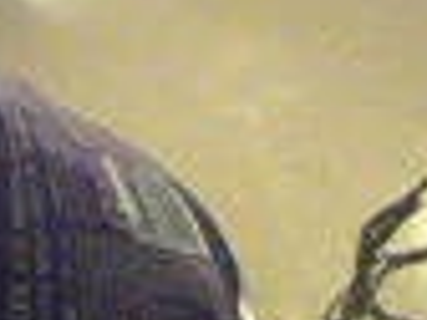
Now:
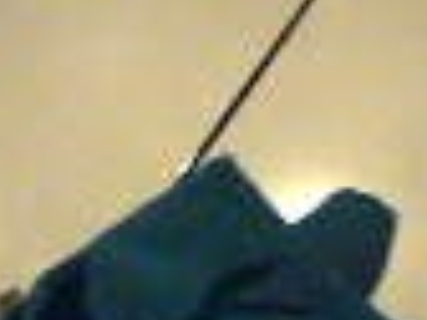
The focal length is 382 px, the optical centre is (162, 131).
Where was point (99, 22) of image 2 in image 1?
out of view
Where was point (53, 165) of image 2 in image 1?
[423, 121]
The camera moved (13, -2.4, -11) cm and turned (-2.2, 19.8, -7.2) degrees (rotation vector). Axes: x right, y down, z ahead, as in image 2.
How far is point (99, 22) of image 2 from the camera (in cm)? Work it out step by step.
Match in image 1: out of view, so can't triangulate
Depth by eye ≈ 33.9 cm
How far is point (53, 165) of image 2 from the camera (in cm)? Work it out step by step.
Match in image 1: (423, 121)
Lens distortion: too large to triangulate
Depth by eye ≈ 26.8 cm
